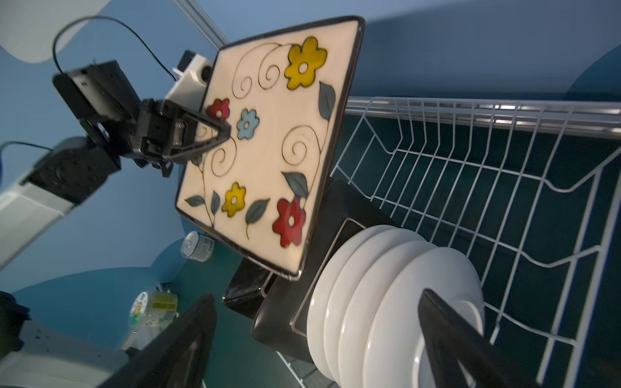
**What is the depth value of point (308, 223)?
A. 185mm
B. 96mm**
A.

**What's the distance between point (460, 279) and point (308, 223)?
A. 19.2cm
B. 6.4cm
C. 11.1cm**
A.

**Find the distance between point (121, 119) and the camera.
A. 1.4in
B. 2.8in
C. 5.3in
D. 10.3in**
D.

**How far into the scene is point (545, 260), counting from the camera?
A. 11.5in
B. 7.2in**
A.

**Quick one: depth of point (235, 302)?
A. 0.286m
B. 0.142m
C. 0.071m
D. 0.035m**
A.

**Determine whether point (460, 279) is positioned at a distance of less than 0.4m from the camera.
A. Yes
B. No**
A.

